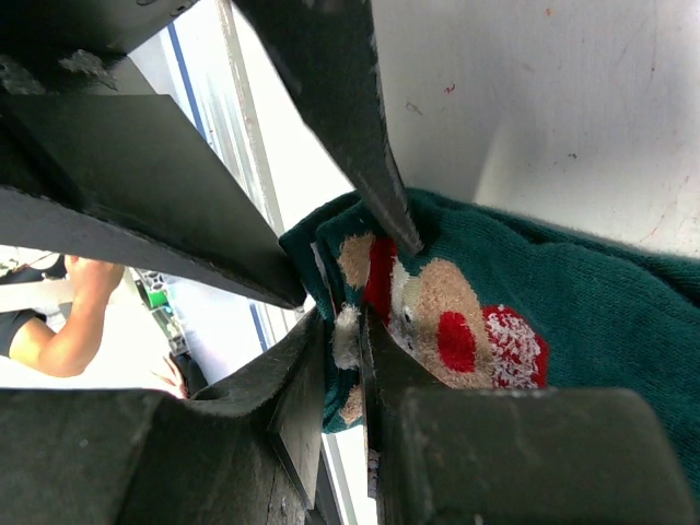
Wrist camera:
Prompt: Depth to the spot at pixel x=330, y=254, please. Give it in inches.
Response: Roughly 4.8 in from the viewpoint.

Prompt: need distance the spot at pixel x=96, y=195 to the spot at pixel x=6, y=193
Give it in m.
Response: 0.012 m

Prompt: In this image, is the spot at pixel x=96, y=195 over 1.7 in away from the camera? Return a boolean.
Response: True

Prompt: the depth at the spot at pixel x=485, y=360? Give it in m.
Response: Roughly 0.118 m.

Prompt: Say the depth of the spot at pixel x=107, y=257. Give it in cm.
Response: That's 8.2 cm.

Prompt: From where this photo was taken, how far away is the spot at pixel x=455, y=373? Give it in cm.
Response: Estimated at 12.8 cm.

